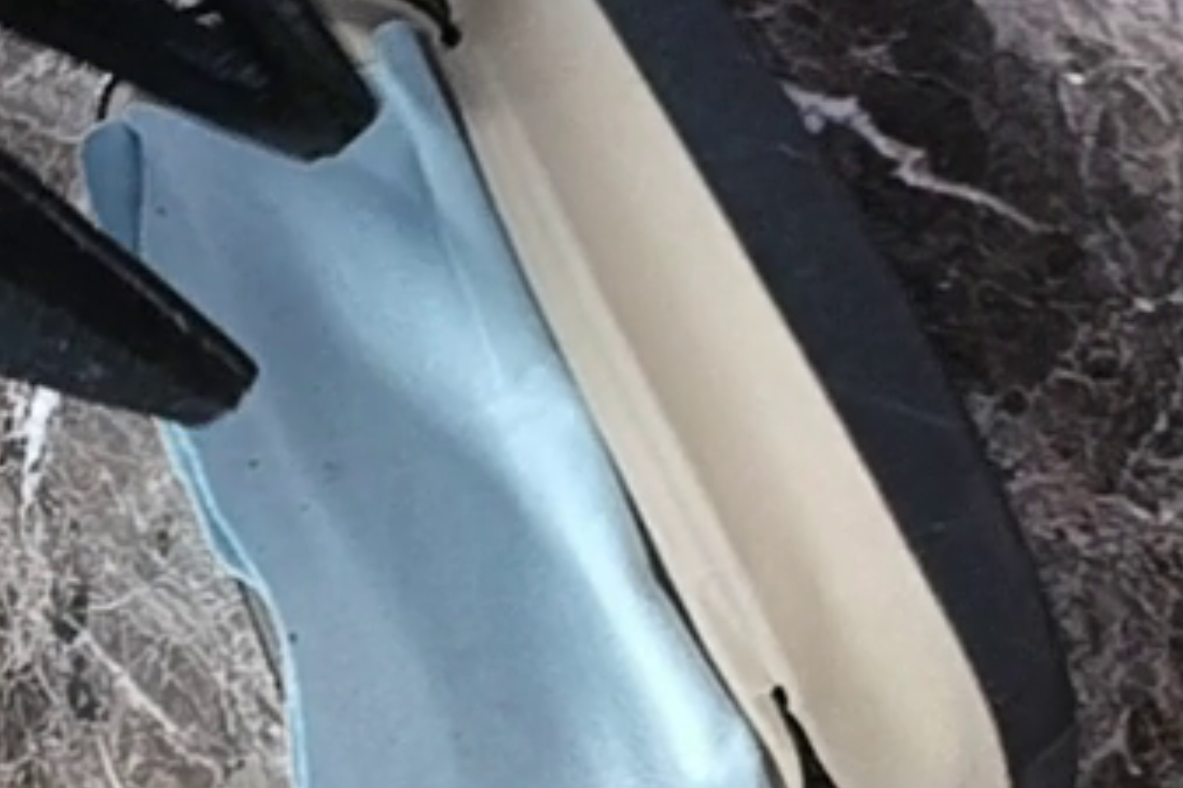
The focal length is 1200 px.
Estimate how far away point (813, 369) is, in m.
0.108
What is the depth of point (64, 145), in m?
0.252
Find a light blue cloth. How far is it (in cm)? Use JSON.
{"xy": [523, 744], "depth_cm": 15.1}
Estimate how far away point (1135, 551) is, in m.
0.135
